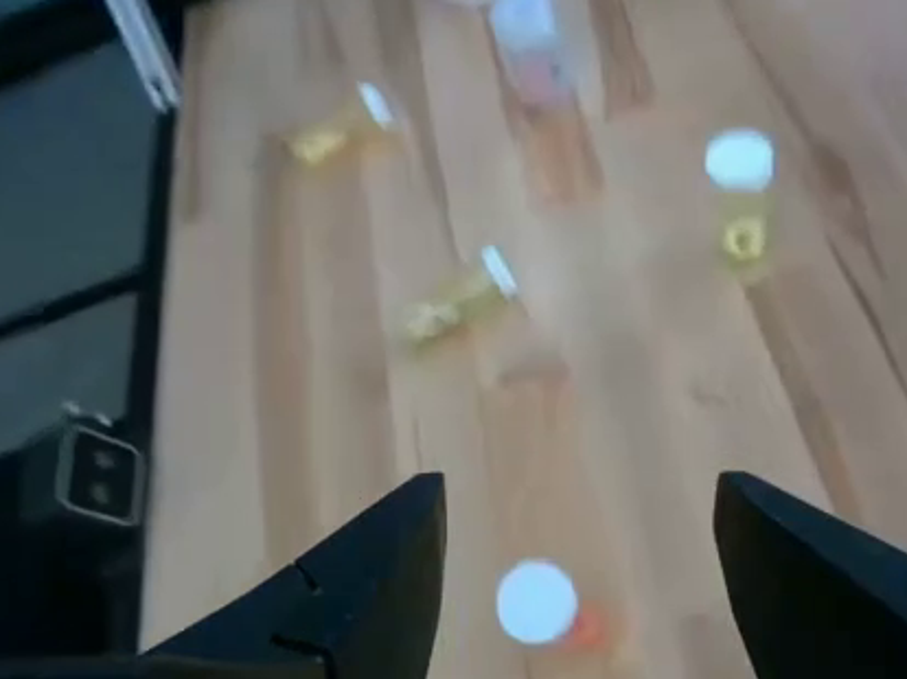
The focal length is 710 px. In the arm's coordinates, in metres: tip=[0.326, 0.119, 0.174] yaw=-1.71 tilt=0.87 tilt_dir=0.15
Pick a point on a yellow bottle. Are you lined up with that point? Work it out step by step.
Yellow bottle: pixel (483, 288)
Going straight down, the gripper lands at: (717, 644)
Offset right in the picture ≈ -0.098 m
Offset up in the picture ≈ 0.178 m
Picture right, in the arm's axes = (cos(yaw), sin(yaw)) = (cos(-1.71), sin(-1.71)) = (-0.139, -0.990)
Picture up, in the arm's axes = (-sin(yaw), cos(yaw)) = (0.990, -0.139)
Move = offset right * picture right + offset up * picture up = -0.098 * (-0.139, -0.990) + 0.178 * (0.990, -0.139) = (0.190, 0.072) m
Target = tip + move = (0.326, 0.119) + (0.190, 0.072) = (0.516, 0.191) m
Length of the move = sqrt(0.190^2 + 0.072^2) = 0.203 m
Lined up (within 0.02 m)? 0.203 >= 0.02, so no
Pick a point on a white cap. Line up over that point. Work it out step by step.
White cap: pixel (537, 599)
Going straight down, the gripper lands at: (717, 644)
Offset right in the picture ≈ -0.051 m
Offset up in the picture ≈ 0.010 m
Picture right, in the arm's axes = (cos(yaw), sin(yaw)) = (cos(-1.71), sin(-1.71)) = (-0.139, -0.990)
Picture up, in the arm's axes = (-sin(yaw), cos(yaw)) = (0.990, -0.139)
Move = offset right * picture right + offset up * picture up = -0.051 * (-0.139, -0.990) + 0.010 * (0.990, -0.139) = (0.017, 0.049) m
Target = tip + move = (0.326, 0.119) + (0.017, 0.049) = (0.343, 0.168) m
Length of the move = sqrt(0.017^2 + 0.049^2) = 0.052 m
Already lined up (within 0.02 m)? 0.052 >= 0.02, so no
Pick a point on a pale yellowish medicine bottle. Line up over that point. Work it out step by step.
Pale yellowish medicine bottle: pixel (741, 145)
Going straight down, the gripper lands at: (717, 644)
Offset right in the picture ≈ 0.037 m
Offset up in the picture ≈ 0.189 m
Picture right, in the arm's axes = (cos(yaw), sin(yaw)) = (cos(-1.71), sin(-1.71)) = (-0.139, -0.990)
Picture up, in the arm's axes = (-sin(yaw), cos(yaw)) = (0.990, -0.139)
Move = offset right * picture right + offset up * picture up = 0.037 * (-0.139, -0.990) + 0.189 * (0.990, -0.139) = (0.182, -0.063) m
Target = tip + move = (0.326, 0.119) + (0.182, -0.063) = (0.508, 0.056) m
Length of the move = sqrt(0.182^2 + (-0.063)^2) = 0.193 m
Already lined up (within 0.02 m)? 0.193 >= 0.02, so no
